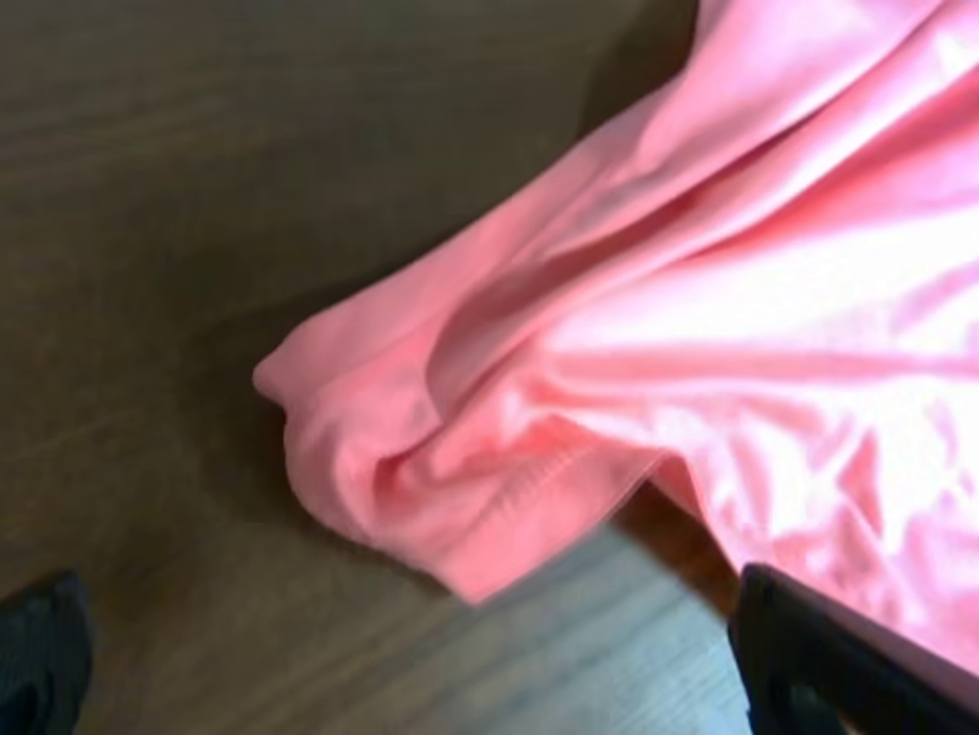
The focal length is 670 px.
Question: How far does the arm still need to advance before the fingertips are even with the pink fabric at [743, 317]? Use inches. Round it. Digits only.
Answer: 5

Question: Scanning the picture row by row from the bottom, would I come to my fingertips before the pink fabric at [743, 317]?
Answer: yes

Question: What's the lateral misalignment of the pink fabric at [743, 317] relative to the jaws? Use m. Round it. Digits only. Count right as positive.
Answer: 0.11

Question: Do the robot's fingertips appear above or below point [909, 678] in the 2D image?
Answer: above

